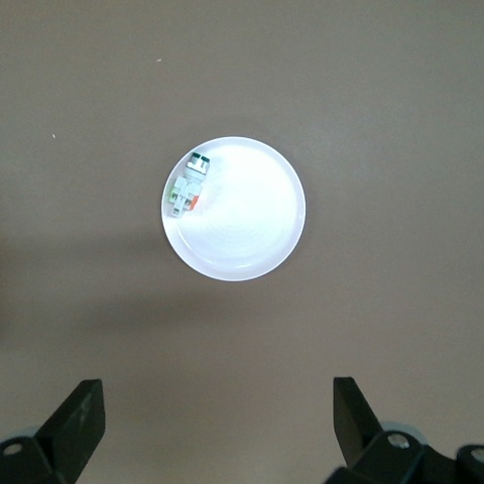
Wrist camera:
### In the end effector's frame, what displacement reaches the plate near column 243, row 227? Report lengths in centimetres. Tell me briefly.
Estimate: 1.3 centimeters right, 4.0 centimeters up and 36.0 centimeters forward.

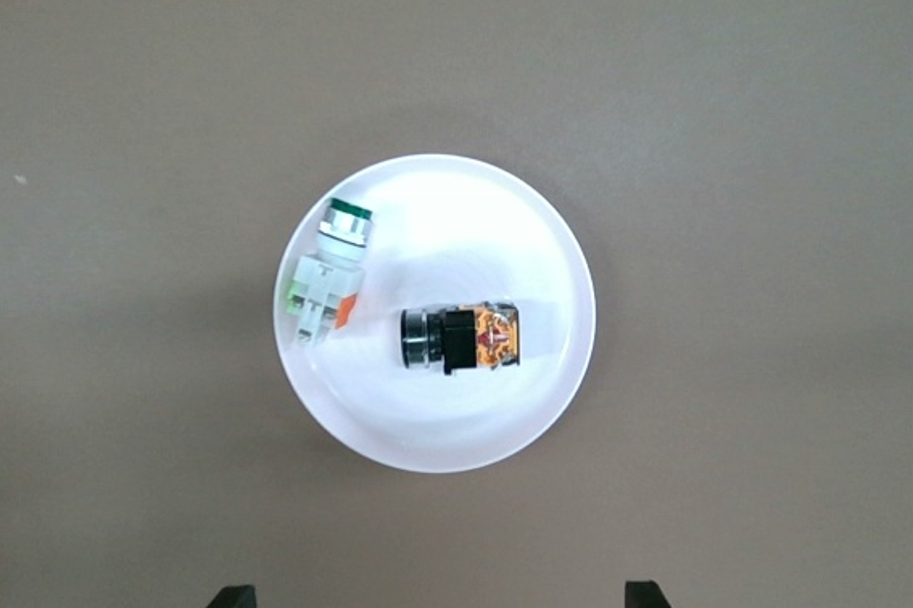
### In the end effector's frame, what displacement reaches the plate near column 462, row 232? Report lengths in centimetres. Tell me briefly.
Estimate: 0.2 centimeters right, 11.4 centimeters up and 21.3 centimeters forward.

